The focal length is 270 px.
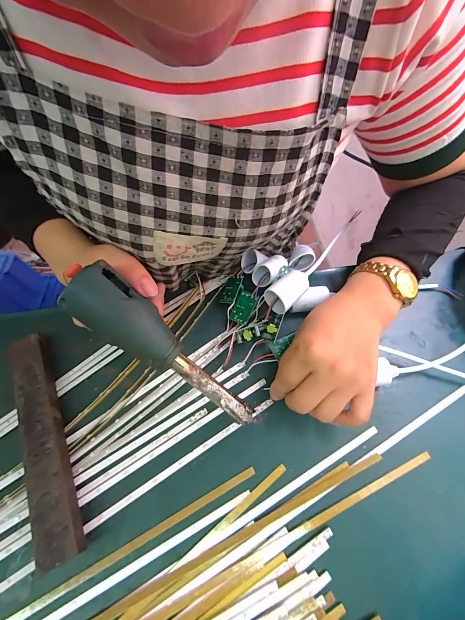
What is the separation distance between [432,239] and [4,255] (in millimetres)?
986

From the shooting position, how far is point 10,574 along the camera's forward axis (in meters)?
0.224

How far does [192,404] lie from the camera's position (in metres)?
0.274

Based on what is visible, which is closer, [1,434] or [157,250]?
[157,250]

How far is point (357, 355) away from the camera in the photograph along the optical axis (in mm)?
212

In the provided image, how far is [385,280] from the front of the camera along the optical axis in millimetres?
239

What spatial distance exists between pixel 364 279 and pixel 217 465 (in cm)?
21.9

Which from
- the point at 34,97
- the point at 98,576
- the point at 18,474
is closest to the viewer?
the point at 34,97

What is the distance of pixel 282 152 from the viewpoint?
18.7 centimetres

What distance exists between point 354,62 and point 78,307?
0.245 m

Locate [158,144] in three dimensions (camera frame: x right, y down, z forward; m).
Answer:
(-0.049, -0.112, 0.185)

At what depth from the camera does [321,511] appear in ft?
0.756

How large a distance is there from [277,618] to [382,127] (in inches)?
16.00

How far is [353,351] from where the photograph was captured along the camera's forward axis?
0.696ft

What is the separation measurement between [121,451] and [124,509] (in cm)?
4.5

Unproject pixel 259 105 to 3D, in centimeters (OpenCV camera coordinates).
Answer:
(1.9, -13.5, 17.7)

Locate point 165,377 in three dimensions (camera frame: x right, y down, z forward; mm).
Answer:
(-69, 71, 288)

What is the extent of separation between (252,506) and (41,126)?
32.4 cm

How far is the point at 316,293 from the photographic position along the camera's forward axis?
0.300 metres

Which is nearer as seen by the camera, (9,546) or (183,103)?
(183,103)

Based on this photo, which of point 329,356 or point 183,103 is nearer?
point 183,103

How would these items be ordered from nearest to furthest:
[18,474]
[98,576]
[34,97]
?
[34,97], [98,576], [18,474]

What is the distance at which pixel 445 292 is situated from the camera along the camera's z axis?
0.325 meters
